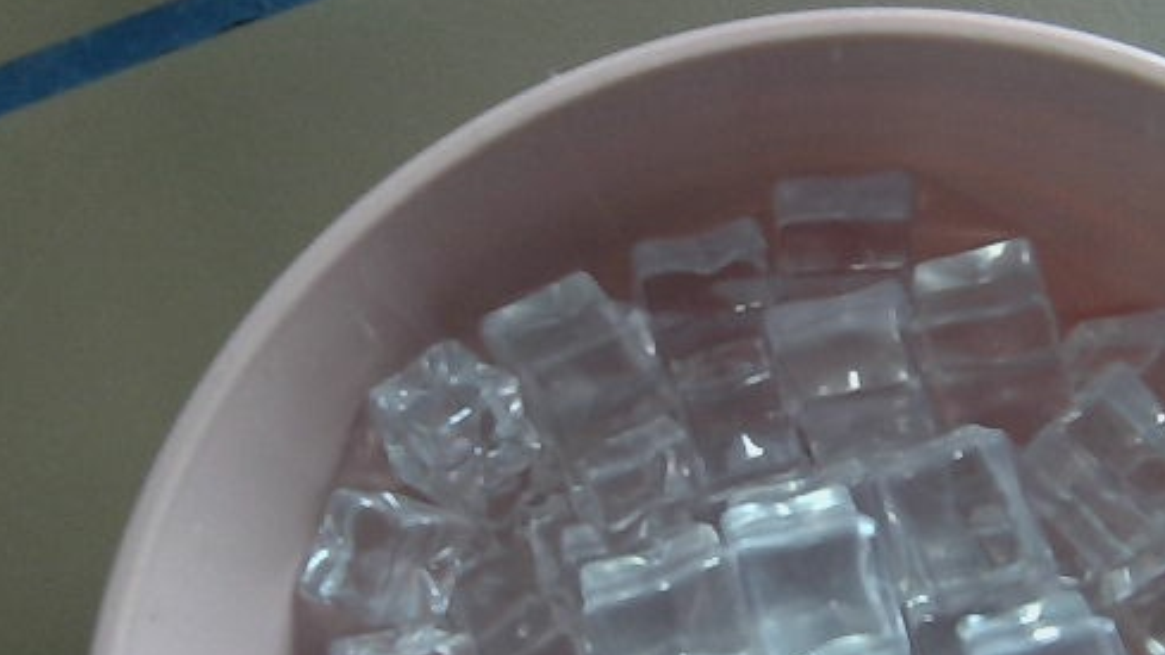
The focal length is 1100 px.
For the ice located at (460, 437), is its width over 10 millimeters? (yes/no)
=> yes
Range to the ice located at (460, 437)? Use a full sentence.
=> The picture puts the ice located at (460, 437) at a depth of 176 millimeters.
